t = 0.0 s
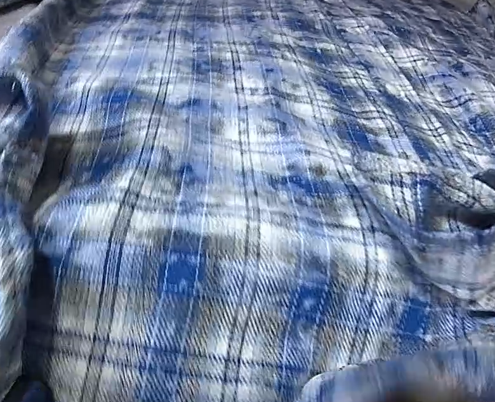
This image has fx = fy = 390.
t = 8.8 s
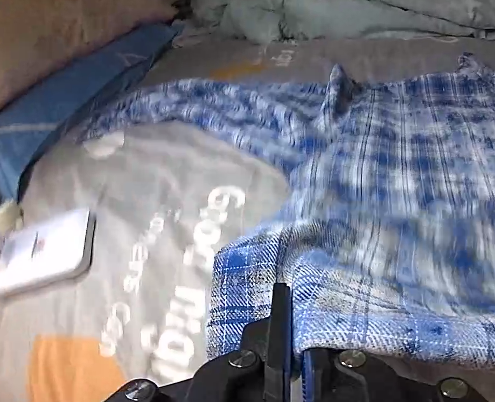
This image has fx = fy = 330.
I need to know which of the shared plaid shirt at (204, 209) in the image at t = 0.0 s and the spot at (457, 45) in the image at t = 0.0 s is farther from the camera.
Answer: spot at (457, 45) in the image at t = 0.0 s
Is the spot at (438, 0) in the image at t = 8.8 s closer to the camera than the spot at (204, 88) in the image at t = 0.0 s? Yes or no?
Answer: no
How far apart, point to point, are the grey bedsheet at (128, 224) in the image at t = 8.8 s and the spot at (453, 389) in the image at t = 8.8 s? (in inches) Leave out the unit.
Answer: 11.7
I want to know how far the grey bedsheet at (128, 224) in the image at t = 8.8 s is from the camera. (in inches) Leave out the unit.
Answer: 12.0
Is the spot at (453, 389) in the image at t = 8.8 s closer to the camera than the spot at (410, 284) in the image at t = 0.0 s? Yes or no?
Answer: yes
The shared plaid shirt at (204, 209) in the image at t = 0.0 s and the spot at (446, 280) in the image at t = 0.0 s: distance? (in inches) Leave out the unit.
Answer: 3.2
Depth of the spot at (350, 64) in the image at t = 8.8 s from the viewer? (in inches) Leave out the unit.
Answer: 21.1
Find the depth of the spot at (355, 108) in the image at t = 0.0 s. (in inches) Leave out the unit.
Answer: 8.0
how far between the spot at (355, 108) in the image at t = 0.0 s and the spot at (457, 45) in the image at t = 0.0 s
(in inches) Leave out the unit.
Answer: 9.4
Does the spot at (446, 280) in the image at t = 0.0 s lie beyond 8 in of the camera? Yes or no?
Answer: no
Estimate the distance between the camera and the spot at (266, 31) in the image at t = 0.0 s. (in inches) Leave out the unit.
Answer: 10.6
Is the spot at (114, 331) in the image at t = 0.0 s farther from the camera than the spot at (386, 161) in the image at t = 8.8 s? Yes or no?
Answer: no
